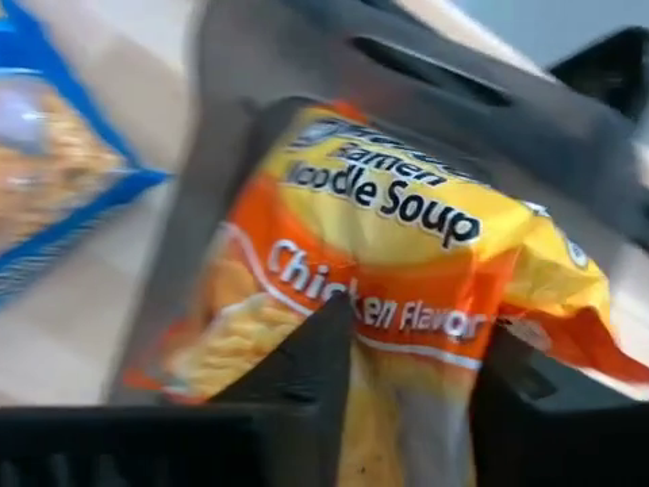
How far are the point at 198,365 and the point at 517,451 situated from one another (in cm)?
7.6

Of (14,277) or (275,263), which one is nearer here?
(275,263)

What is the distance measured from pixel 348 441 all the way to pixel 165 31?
0.624ft

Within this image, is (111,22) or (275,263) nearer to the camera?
(275,263)

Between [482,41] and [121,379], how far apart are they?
22.9 cm

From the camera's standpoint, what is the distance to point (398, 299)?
8.5cm

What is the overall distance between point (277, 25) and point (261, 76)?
2.4 centimetres

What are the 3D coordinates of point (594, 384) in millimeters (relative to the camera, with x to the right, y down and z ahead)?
(38, 20, 59)

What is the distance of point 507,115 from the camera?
7.46 inches

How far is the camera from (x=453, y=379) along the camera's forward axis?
2.97 inches

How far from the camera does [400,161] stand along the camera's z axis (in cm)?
9.8

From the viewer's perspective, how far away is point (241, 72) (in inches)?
7.91

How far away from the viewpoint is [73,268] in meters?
0.205

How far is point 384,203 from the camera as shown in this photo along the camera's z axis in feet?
0.306

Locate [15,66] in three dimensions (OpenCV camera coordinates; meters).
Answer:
(-0.113, -0.065, 0.170)

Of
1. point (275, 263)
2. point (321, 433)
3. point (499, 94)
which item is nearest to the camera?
point (321, 433)

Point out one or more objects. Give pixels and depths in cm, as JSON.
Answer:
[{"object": "orange packet", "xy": [388, 311], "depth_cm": 8.6}]

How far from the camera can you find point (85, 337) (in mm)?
207
